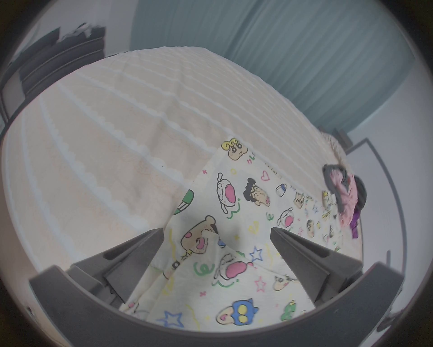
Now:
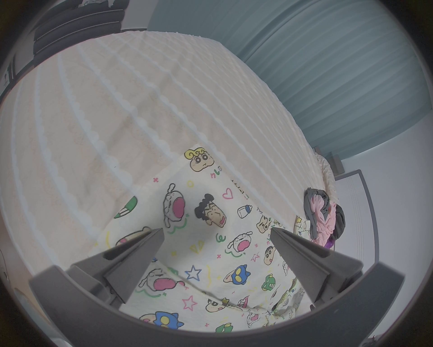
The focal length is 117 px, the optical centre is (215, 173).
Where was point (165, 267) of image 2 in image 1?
[234, 251]
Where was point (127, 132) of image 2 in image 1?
[163, 134]
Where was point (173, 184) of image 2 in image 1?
[220, 173]
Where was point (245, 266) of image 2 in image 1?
hidden
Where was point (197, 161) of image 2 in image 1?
[233, 151]
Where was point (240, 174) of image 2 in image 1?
[267, 158]
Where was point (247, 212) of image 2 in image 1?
[284, 190]
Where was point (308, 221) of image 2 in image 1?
[333, 195]
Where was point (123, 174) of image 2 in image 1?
[172, 172]
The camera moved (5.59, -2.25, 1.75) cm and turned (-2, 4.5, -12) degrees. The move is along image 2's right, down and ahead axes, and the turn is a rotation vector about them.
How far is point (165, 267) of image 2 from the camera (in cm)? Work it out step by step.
Match in image 1: (234, 251)
Lens distortion: too large to triangulate
Depth by eye ≈ 11.9 cm
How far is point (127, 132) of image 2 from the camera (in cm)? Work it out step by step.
Match in image 1: (163, 134)
Lens distortion: too large to triangulate
Depth by eye ≈ 15.1 cm
